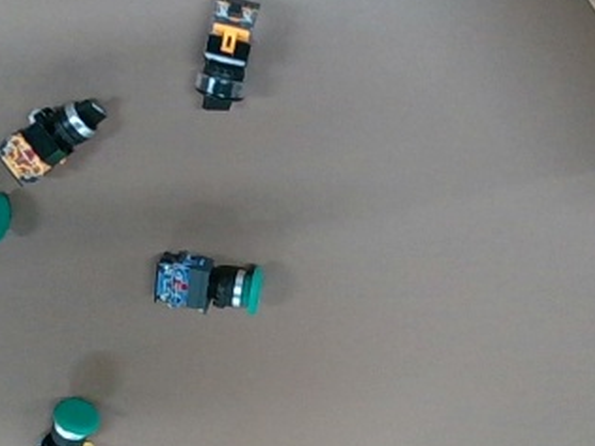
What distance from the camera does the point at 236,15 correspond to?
0.48 m

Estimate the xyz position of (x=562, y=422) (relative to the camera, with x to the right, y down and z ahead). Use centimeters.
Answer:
(22.4, 16.9, 61.3)

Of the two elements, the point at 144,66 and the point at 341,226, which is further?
the point at 341,226

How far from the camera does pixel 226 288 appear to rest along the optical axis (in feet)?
1.81

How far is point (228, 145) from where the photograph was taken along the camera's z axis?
0.54 meters

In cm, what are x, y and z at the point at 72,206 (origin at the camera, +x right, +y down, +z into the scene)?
(-17.0, -1.3, 55.3)

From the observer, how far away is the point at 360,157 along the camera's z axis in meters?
0.54

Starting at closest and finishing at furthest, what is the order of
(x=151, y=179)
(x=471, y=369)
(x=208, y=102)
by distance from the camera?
(x=208, y=102) → (x=151, y=179) → (x=471, y=369)

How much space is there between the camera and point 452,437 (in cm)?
61.9

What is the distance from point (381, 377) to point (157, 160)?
0.25 m

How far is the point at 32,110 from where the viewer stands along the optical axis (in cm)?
52.9

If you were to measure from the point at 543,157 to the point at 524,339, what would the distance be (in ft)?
0.50

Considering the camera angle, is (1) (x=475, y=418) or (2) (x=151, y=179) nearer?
(2) (x=151, y=179)

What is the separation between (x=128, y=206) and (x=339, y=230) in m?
0.16

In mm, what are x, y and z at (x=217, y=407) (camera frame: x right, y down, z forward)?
(-67, 155, 611)

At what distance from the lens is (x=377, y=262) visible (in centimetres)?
56.6

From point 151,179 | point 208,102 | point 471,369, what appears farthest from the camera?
point 471,369

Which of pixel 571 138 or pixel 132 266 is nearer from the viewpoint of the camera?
pixel 571 138

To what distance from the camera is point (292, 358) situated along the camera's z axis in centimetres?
59.5

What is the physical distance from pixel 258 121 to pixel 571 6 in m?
0.23

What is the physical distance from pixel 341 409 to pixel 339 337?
68 mm

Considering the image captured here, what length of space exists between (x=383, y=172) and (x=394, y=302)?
0.351 feet

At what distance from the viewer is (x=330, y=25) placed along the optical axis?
1.666ft
